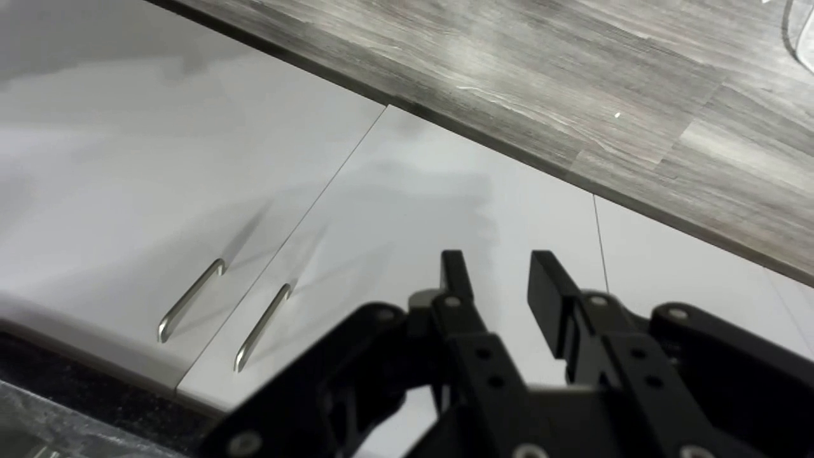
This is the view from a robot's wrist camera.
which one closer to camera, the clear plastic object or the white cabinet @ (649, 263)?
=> the clear plastic object
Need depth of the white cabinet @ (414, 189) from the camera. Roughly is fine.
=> 79 centimeters
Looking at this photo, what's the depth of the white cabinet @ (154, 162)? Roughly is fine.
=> 64 centimeters
